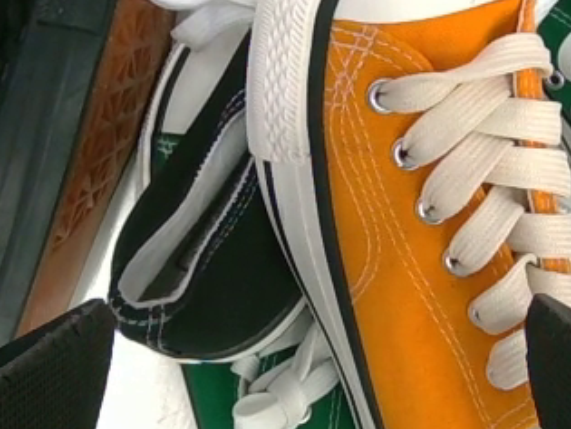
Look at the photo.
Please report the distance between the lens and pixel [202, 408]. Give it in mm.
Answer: Close to 274 mm.
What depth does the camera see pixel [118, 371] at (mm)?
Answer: It's about 303 mm away.
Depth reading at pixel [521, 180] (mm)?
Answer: About 187 mm.
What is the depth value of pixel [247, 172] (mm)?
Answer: Pixel [247, 172] sits about 211 mm away.
